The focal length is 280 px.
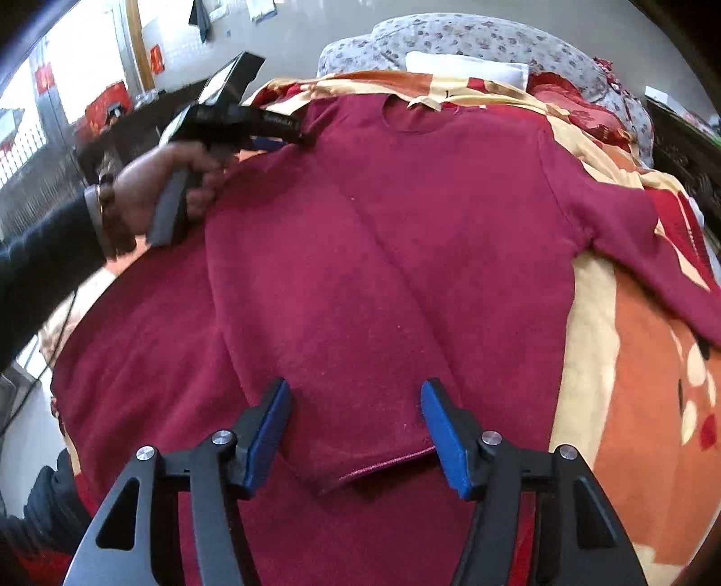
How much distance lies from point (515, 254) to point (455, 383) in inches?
3.71

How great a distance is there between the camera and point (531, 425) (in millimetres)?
96

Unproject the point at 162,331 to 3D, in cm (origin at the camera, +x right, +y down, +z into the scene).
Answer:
(-12.8, 1.4, 15.1)

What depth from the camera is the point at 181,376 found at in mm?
130

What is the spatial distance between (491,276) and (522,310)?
1.12 inches

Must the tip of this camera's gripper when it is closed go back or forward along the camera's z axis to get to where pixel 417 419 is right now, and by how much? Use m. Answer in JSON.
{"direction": "back", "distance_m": 0.020}

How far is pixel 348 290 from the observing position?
0.149m

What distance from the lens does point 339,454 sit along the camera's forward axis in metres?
0.102

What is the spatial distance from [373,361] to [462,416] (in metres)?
0.051

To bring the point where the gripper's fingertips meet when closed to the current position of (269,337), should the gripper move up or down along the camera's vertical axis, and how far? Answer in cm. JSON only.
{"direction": "up", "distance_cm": 2.2}

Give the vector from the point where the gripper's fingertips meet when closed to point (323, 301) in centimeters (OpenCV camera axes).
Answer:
(-1.8, -4.1, 1.7)

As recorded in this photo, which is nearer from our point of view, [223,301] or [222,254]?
[223,301]

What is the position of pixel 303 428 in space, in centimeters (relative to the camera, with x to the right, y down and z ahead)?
(-2.3, 5.1, 11.1)

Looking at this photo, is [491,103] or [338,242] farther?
[491,103]

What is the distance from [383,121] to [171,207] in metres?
0.260

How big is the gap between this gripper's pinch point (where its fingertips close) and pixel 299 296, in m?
0.059

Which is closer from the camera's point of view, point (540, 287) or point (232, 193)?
point (540, 287)

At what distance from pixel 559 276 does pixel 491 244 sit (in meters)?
0.050

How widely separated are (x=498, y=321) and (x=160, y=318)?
0.698ft

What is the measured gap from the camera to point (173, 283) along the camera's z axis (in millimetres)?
182

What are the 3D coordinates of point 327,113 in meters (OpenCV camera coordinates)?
(-0.039, -0.272, 0.313)

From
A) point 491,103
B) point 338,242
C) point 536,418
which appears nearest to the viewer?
point 536,418

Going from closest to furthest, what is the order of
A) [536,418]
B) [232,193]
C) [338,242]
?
[536,418]
[338,242]
[232,193]

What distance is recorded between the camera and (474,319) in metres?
0.135

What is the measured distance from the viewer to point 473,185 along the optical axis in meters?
0.194

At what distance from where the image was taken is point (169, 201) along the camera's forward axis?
18.7cm

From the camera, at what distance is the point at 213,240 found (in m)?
0.191
